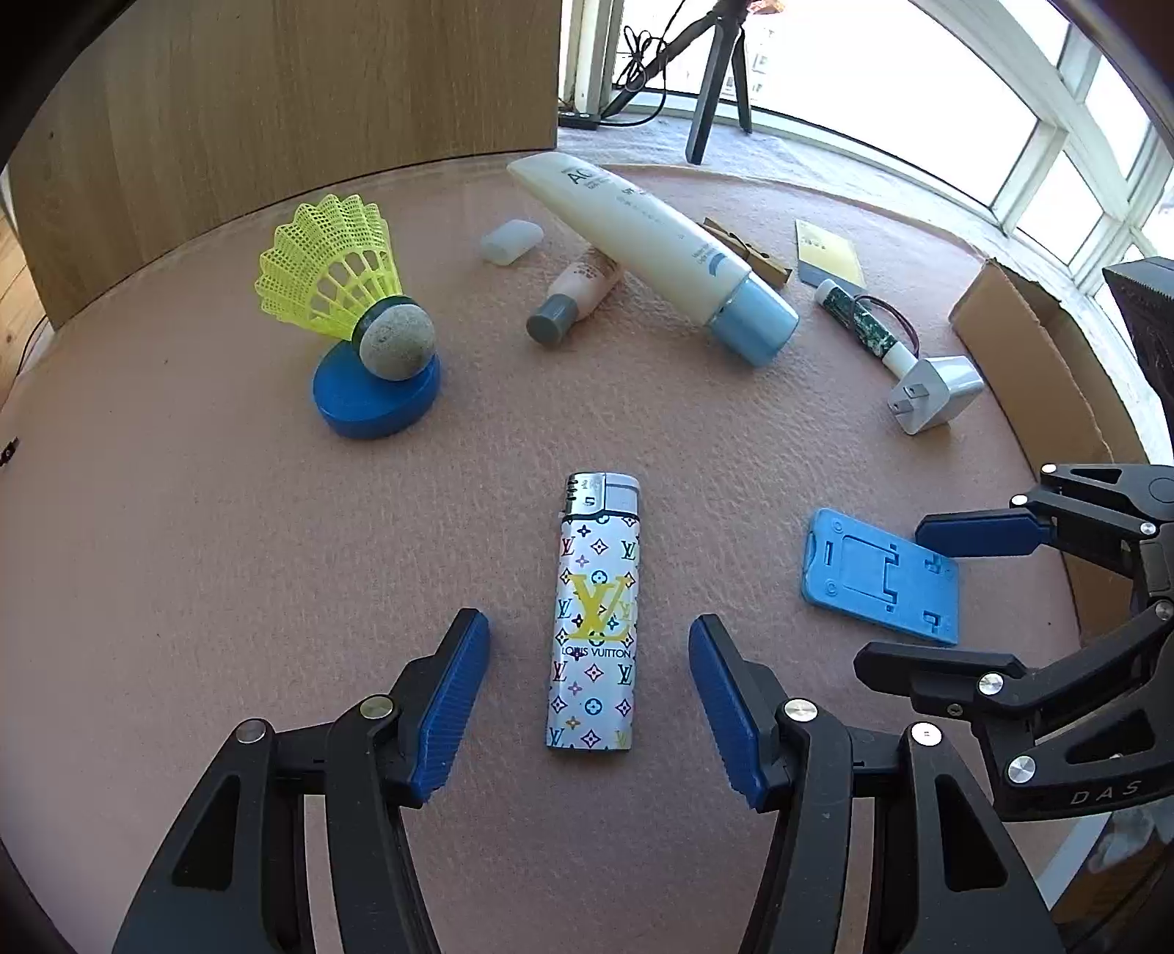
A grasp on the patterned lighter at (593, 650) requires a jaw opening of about 0.022 m.
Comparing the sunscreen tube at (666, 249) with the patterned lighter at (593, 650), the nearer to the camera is the patterned lighter.
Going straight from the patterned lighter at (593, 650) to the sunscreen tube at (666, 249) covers 0.147 m.
